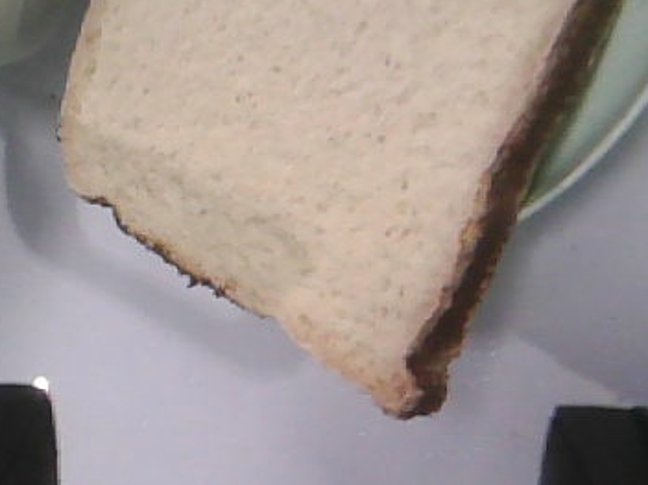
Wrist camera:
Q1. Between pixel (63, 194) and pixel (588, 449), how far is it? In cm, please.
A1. 26.7 cm

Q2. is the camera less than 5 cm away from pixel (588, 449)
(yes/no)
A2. No

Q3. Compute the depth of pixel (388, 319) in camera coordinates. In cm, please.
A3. 18.8 cm

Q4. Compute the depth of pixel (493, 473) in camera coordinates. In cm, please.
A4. 22.8 cm

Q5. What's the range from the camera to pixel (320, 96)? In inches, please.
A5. 8.2 in

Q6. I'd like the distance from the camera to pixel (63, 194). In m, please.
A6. 0.331 m

